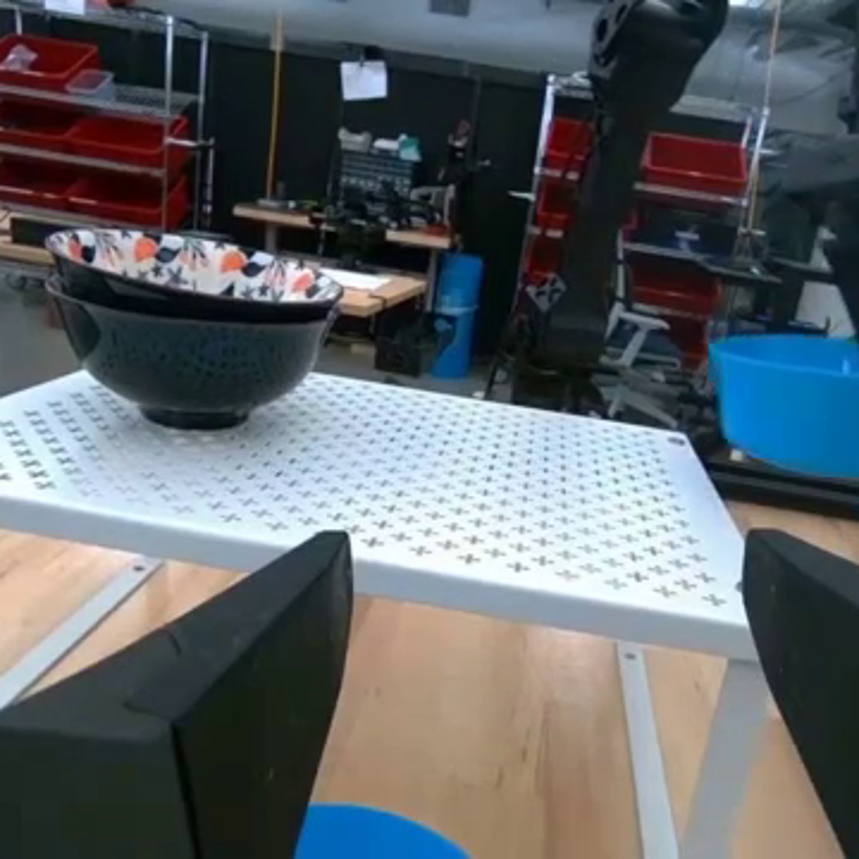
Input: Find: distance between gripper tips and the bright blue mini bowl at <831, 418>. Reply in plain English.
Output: The bright blue mini bowl at <831, 418> lies roughly 248 millimeters from the fingertips.
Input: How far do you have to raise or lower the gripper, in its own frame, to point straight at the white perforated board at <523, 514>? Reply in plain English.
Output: The up/down move of the end effector in its own frame that lines it up with the white perforated board at <523, 514> is 71 millimeters down.
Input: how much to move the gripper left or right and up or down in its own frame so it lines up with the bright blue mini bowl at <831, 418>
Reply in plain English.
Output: To line the gripper up with the bright blue mini bowl at <831, 418> in its own frame, it should move 131 millimeters right and 46 millimeters down.
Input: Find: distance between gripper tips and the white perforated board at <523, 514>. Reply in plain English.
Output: The white perforated board at <523, 514> lies roughly 182 millimeters from the fingertips.
